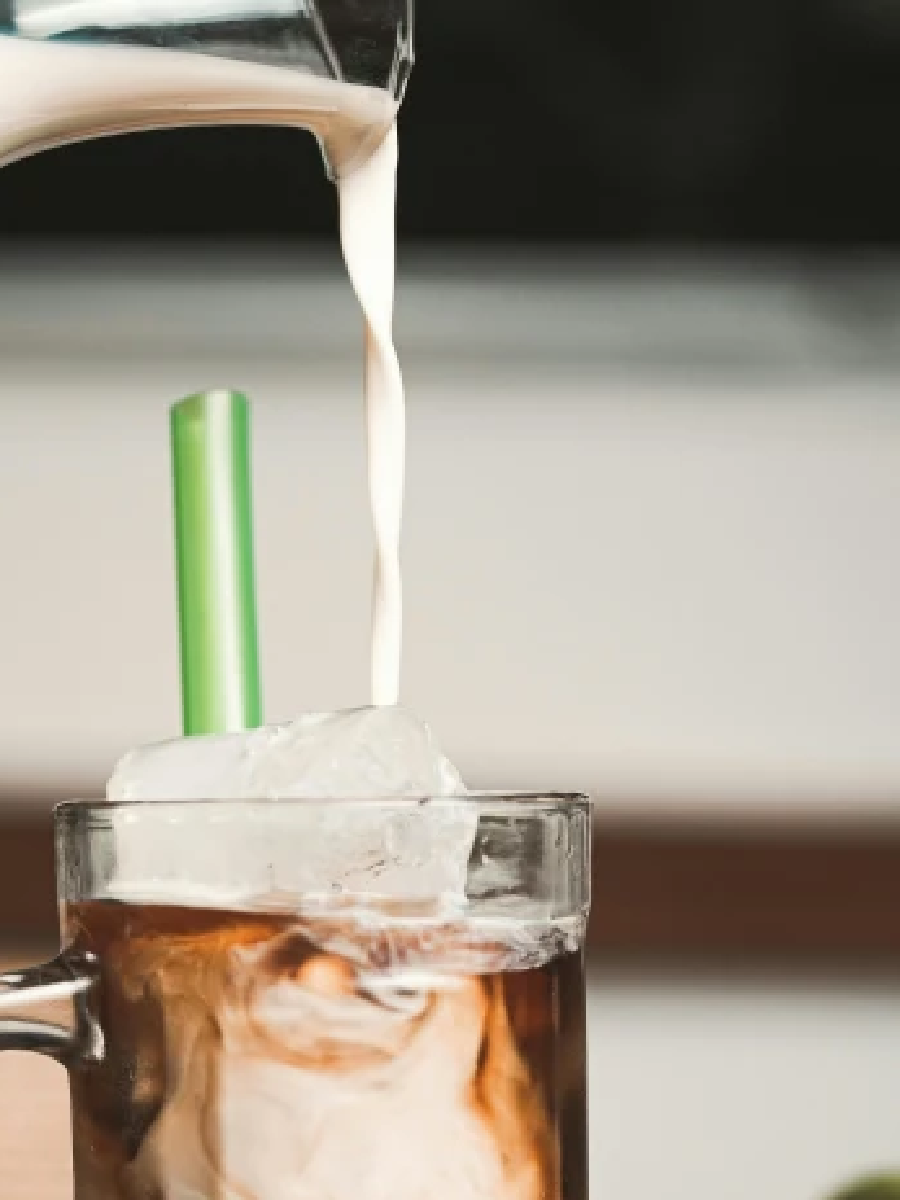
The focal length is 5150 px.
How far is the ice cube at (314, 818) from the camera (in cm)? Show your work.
Edge pixels: (110, 816), (476, 816)
Actual size ≈ 5.3 cm
Size in the image = 476 − 110 = 366 px
Distance from the camera = focal length × actual size / size in the image = 5150 × 5.3 / 366 = 74.6 cm
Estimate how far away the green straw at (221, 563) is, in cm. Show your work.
Edge pixels: (208, 392), (224, 733)
Actual size ≈ 5.3 cm
Size in the image = √((224 − 208)² + (733 − 392)²) = 341 px
Distance from the camera = focal length × actual size / size in the image = 5150 × 5.3 / 341 = 80.0 cm
